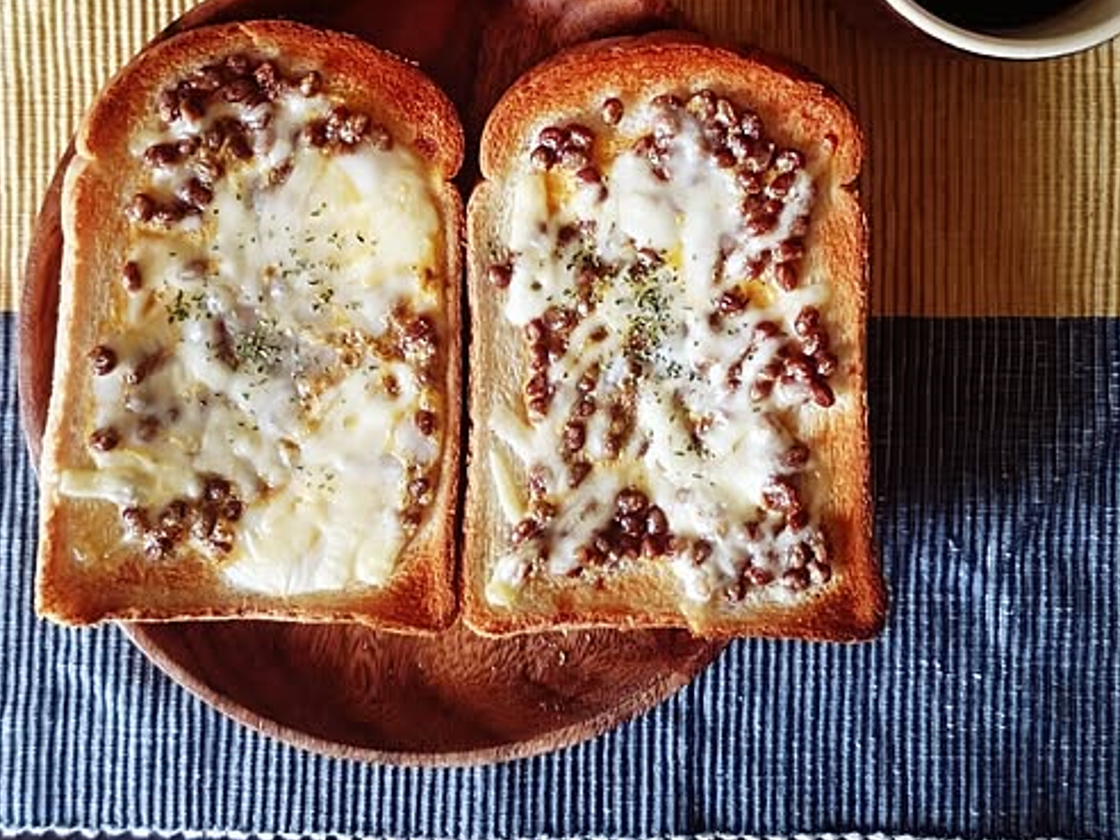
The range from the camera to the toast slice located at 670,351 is 556 millimetres.
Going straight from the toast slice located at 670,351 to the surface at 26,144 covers 174 millimetres.
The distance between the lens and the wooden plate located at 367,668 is 576 millimetres.
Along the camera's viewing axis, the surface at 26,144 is 600 millimetres out.
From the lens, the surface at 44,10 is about 599 millimetres away.
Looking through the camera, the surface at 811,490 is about 559 millimetres away.
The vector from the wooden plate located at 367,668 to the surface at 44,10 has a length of 185 millimetres.
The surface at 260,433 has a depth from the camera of 551 millimetres.
